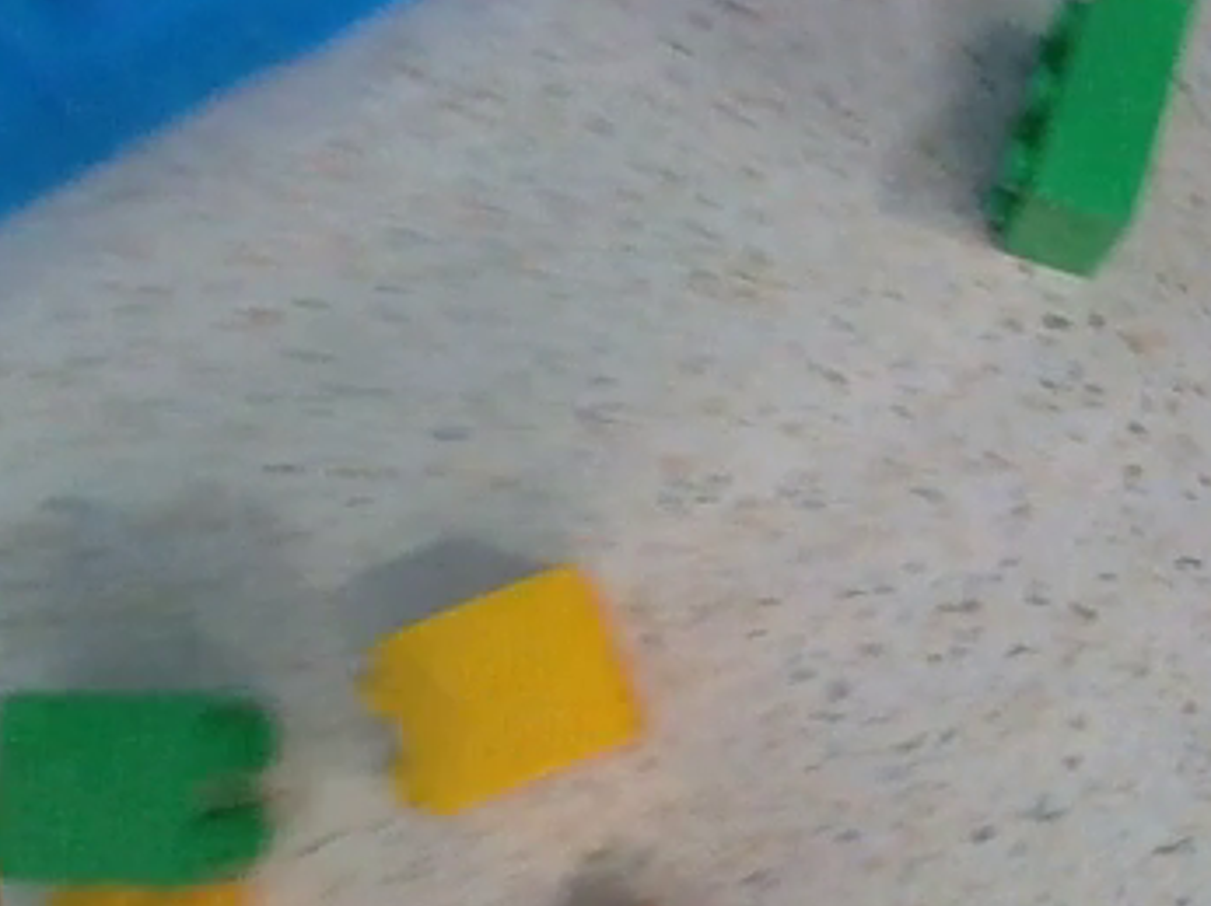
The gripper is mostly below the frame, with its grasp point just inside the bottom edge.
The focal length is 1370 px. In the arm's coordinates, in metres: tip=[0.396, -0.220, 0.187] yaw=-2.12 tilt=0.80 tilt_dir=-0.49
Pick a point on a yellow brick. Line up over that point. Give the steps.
Yellow brick: pixel (509, 687)
Where the gripper would land: (705, 837)
Error right in the picture ≈ -0.032 m
Error up in the picture ≈ 0.024 m
Picture right, in the arm's axes = (cos(yaw), sin(yaw)) = (cos(-2.12), sin(-2.12)) = (-0.522, -0.853)
Picture up, in the arm's axes = (-sin(yaw), cos(yaw)) = (0.853, -0.522)
Move = error right × picture right + error up × picture up = -0.032 × (-0.522, -0.853) + 0.024 × (0.853, -0.522) = (0.037, 0.015) m
Goal = tip + move = (0.396, -0.220) + (0.037, 0.015) = (0.433, -0.205) m
Length of the move = √(0.037² + 0.015²) = 0.040 m
Lined up to begin with (within 0.02 m)? 0.040 ≥ 0.02, so no
